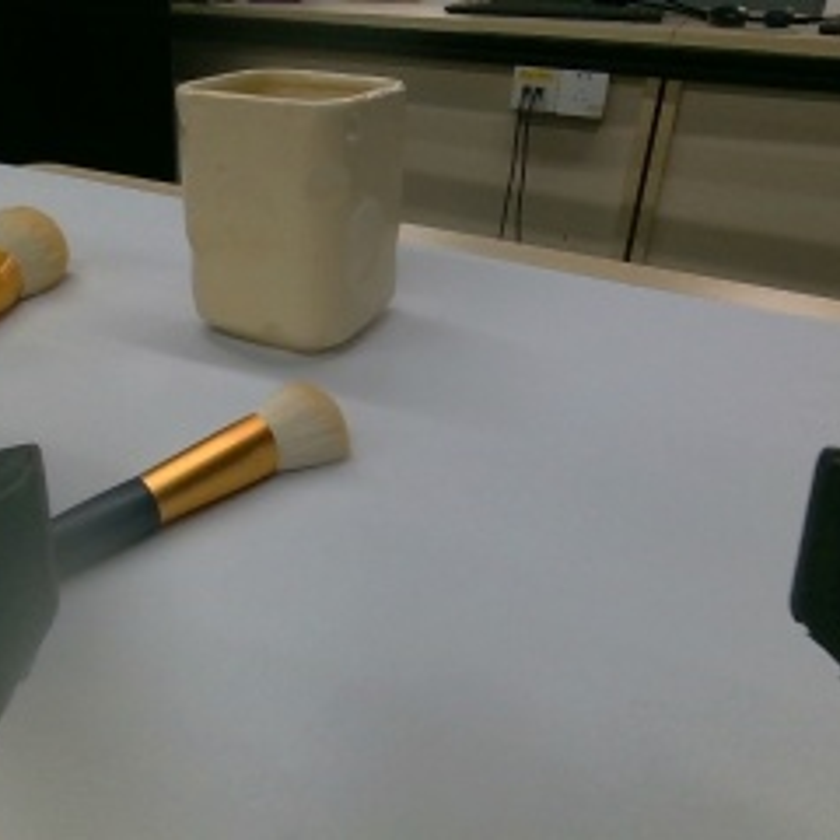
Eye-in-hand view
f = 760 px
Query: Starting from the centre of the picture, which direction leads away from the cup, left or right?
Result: right
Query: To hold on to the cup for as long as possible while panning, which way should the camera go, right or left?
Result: left
